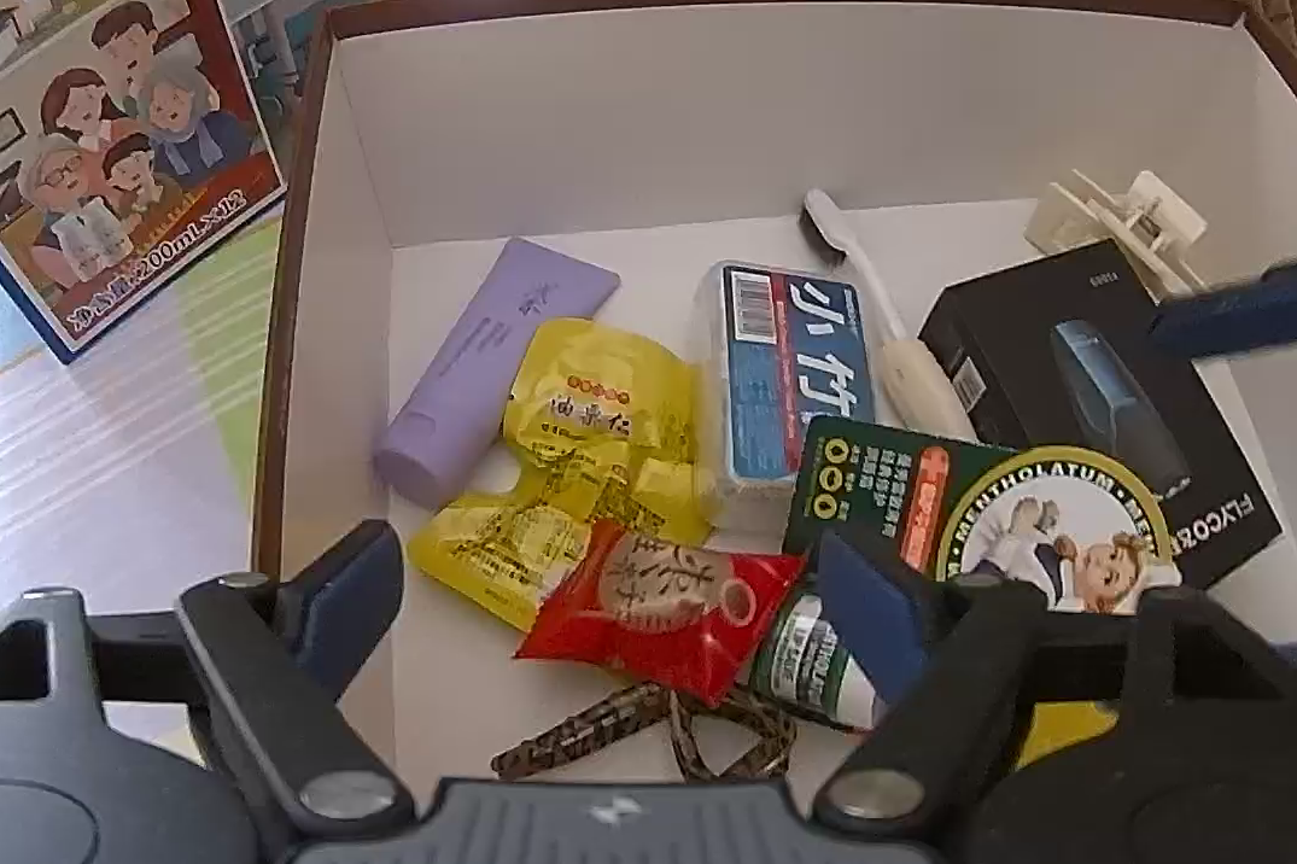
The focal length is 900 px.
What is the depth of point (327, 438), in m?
0.219
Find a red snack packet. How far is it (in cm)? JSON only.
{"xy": [669, 613], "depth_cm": 21.9}
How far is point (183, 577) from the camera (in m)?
0.270
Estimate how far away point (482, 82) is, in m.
0.282
